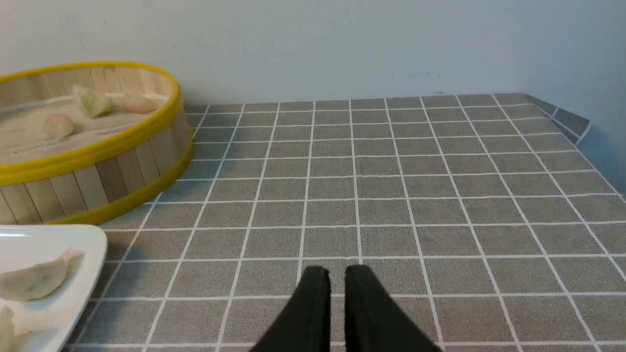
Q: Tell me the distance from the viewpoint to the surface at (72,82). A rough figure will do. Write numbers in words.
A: five hundred fourteen millimetres
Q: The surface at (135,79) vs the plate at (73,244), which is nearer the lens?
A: the plate at (73,244)
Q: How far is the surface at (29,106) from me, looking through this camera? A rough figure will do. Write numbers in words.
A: four hundred ninety-eight millimetres
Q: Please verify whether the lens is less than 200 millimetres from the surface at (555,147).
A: no
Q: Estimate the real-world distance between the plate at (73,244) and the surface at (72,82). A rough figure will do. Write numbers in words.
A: two hundred fifty-four millimetres
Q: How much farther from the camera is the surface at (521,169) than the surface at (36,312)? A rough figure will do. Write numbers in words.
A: one hundred thirty-one millimetres
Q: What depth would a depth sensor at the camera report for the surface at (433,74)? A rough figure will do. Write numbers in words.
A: five hundred sixty-four millimetres
